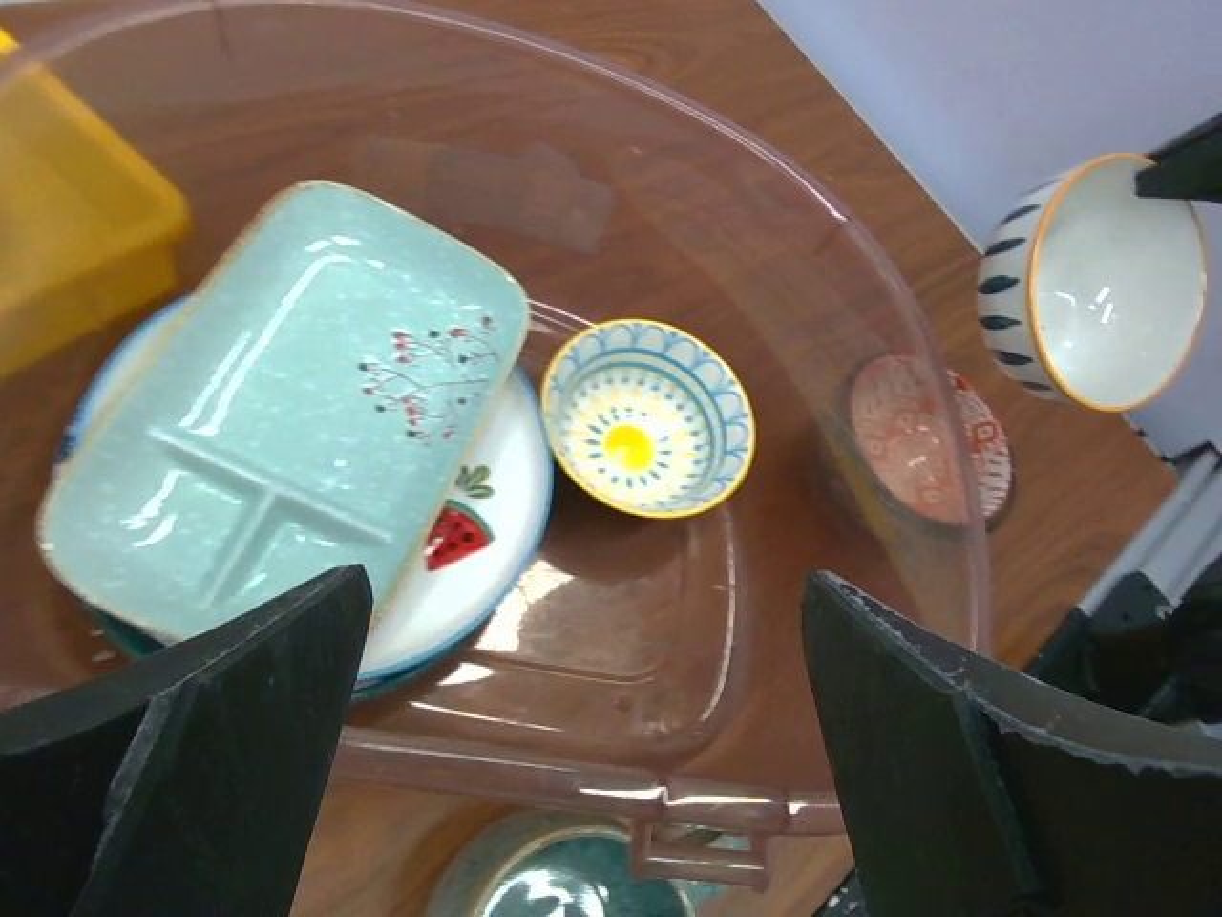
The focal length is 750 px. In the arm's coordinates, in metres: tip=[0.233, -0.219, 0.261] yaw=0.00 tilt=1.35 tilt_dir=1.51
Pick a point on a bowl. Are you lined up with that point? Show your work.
Bowl: at (1093, 268)
Spot straight below the gripper: (449, 749)
Offset right in the image ≈ 0.269 m
Offset up in the image ≈ 0.209 m
Image right, in the arm's axes = (cos(yaw), sin(yaw)) = (cos(0.00), sin(0.00)) = (1.000, 0.000)
Image up, in the arm's axes = (-sin(yaw), cos(yaw)) = (0.000, 1.000)
Move = offset right × image right + offset up × image up = 0.269 × (1.000, 0.000) + 0.209 × (0.000, 1.000) = (0.269, 0.209) m
Goal = tip + move = (0.233, -0.219) + (0.269, 0.209) = (0.502, -0.010) m
Length of the move = √(0.269² + 0.209²) = 0.341 m
Lined up (within 0.02 m)? 0.341 ≥ 0.02, so no
